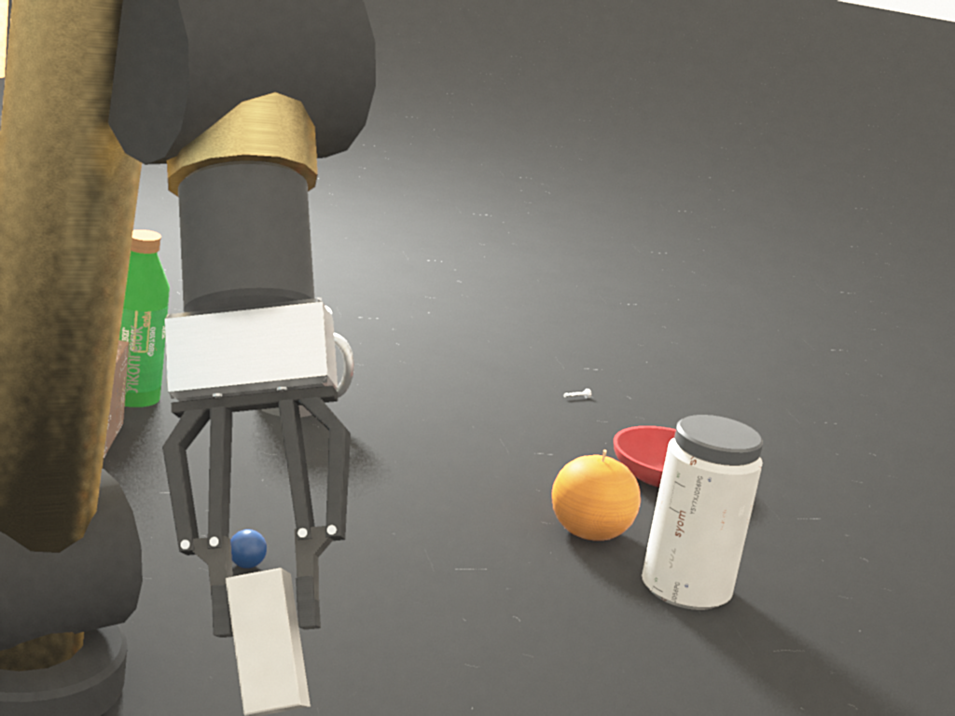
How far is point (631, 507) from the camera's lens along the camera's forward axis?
1.408 metres

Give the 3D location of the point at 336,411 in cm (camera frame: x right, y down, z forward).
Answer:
(-14.0, 5.3, 161.7)

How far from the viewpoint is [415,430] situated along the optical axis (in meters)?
1.603

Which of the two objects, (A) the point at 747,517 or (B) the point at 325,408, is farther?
(A) the point at 747,517

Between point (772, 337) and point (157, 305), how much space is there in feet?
2.762

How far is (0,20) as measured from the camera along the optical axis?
2694 millimetres

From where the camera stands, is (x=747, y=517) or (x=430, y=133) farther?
(x=430, y=133)

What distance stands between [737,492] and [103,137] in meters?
0.616

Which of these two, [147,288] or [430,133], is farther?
[430,133]

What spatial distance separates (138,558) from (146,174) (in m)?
1.329

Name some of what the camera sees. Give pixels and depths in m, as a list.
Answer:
- jar (702, 512): 1.305 m
- box (267, 642): 0.813 m

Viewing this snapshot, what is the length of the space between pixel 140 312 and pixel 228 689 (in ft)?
1.624

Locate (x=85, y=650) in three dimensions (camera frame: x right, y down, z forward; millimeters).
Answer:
(-262, 195, 1089)

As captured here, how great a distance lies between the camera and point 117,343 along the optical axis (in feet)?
3.284

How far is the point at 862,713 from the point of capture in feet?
4.026

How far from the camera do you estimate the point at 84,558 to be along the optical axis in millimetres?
1039

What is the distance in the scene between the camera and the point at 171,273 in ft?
6.333

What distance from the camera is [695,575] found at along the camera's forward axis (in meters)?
1.324
